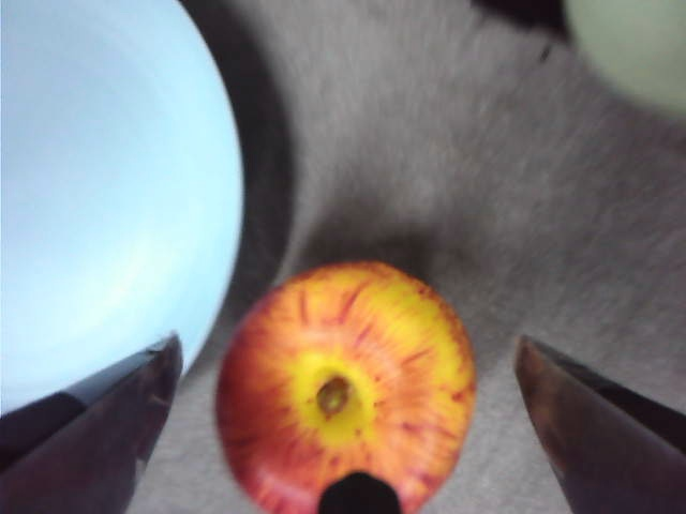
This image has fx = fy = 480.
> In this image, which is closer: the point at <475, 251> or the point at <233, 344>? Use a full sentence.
Between the point at <475, 251> and the point at <233, 344>, the lens is nearest to the point at <233, 344>.
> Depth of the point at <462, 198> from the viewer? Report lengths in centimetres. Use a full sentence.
From where the picture was taken, the point at <462, 198> is about 17.2 centimetres away.
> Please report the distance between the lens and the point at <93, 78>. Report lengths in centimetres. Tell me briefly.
The camera depth at the point at <93, 78> is 17.6 centimetres.
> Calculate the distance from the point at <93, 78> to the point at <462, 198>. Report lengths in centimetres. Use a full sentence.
The point at <93, 78> and the point at <462, 198> sit about 14.0 centimetres from each other.
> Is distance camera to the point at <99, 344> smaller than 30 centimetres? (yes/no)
yes
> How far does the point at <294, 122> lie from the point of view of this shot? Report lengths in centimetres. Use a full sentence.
Seen from the camera, the point at <294, 122> lies at a depth of 17.5 centimetres.
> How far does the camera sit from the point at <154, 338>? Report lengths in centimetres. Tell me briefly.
The depth of the point at <154, 338> is 17.6 centimetres.
